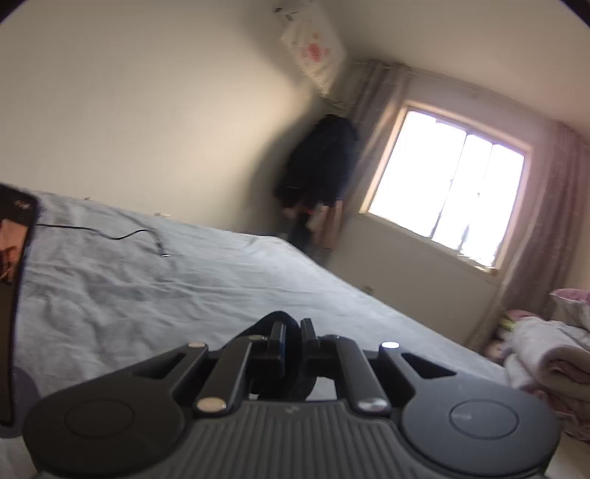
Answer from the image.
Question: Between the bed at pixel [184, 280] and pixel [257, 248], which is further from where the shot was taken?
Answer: pixel [257, 248]

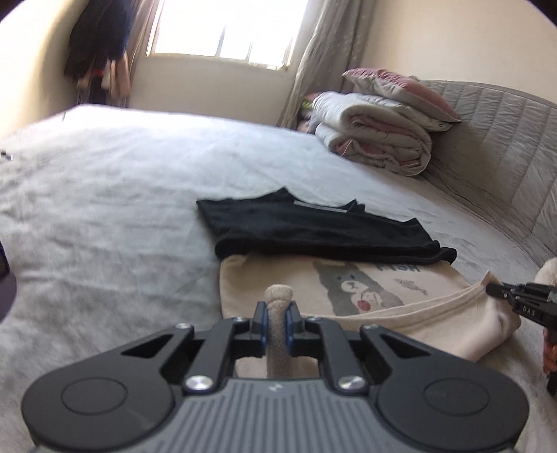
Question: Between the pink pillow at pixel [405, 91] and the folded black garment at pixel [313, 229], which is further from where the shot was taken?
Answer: pink pillow

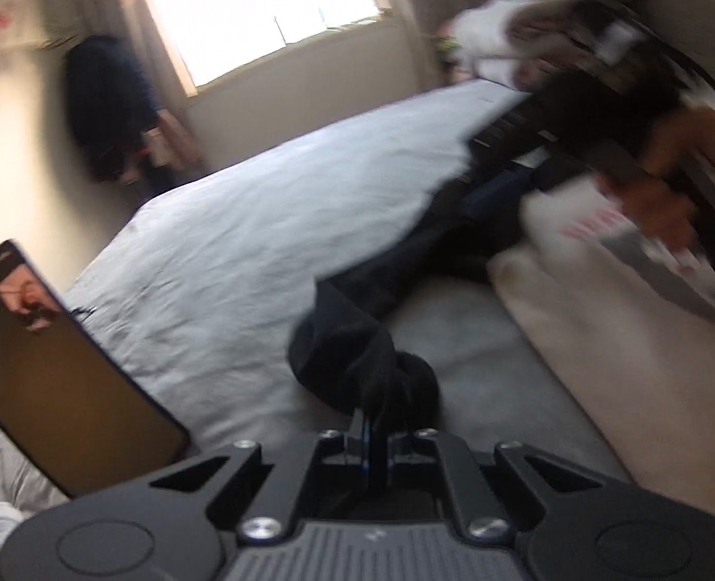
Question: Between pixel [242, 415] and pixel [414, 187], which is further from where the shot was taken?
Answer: pixel [414, 187]

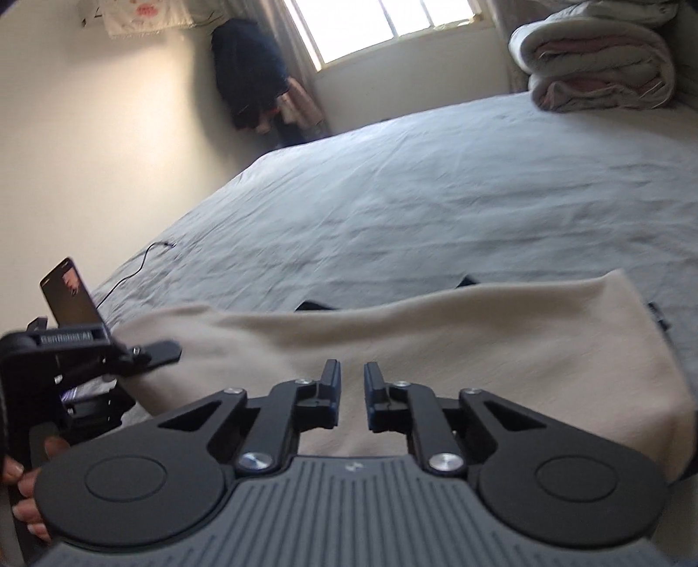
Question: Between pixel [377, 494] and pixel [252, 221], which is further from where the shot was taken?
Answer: pixel [252, 221]

